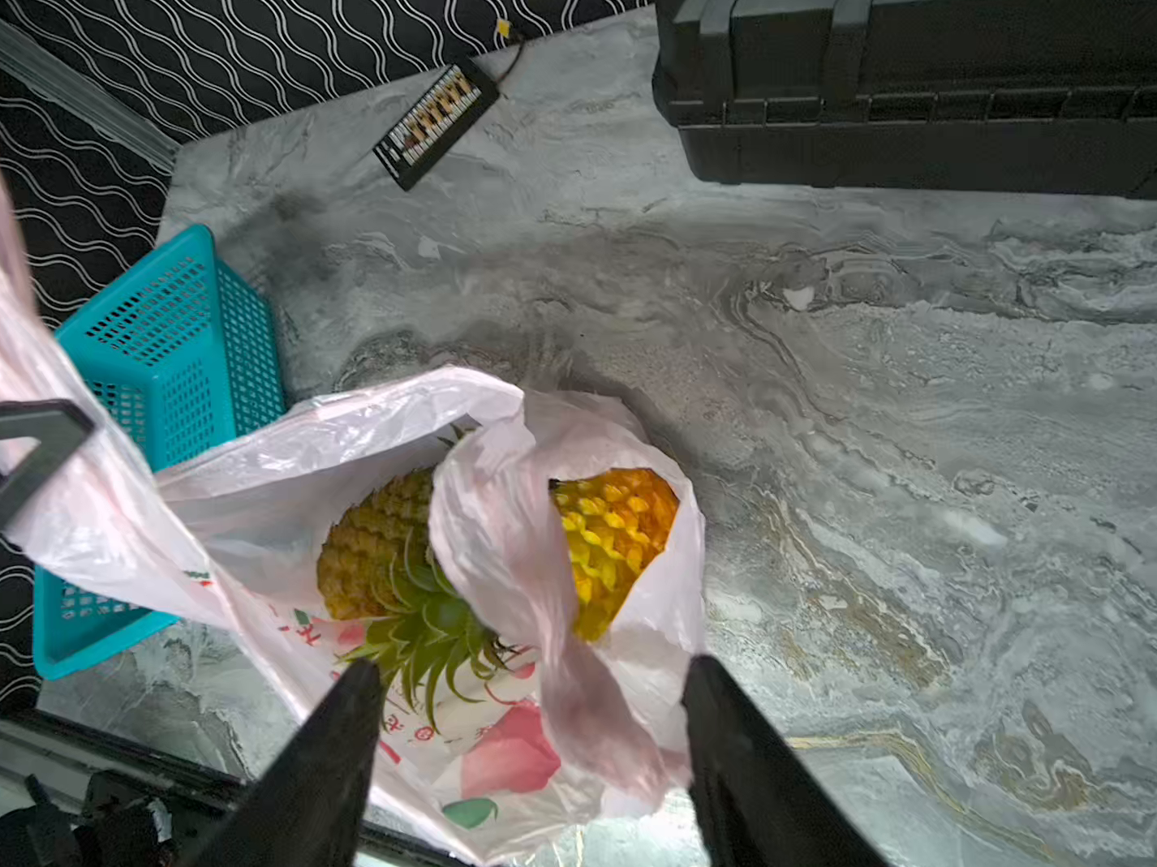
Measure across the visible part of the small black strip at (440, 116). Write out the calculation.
Actual size ≈ 14.8 cm
Endpoints: (389, 173), (482, 71)
Size in pixels = √((482 − 389)² + (173 − 71)²) = 138 px
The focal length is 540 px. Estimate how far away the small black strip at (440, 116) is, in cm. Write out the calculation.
Distance from the camera = focal length × actual size ÷ size in pixels = 540 × 14.8 ÷ 138 = 57.9 cm
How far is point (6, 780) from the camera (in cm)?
60.2
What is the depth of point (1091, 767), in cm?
30.2
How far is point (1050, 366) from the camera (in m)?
0.357
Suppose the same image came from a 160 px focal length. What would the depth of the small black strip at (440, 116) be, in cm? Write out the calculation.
Distance from the camera = focal length × actual size ÷ size in pixels = 160 × 14.8 ÷ 138 = 17.2 cm
